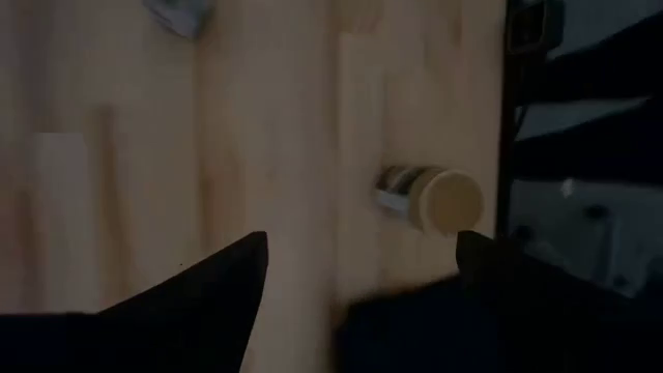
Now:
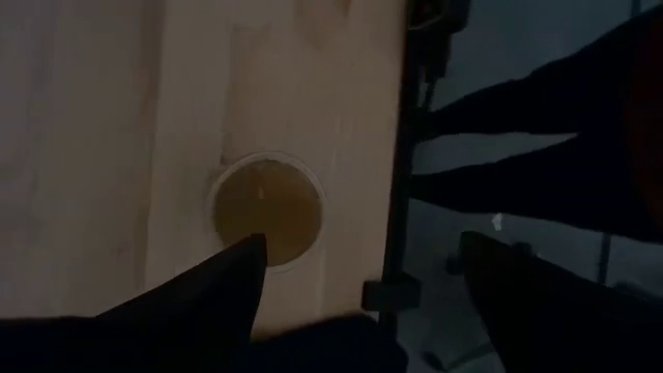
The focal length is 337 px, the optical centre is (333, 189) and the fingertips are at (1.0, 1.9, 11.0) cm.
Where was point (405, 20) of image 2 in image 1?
[504, 45]
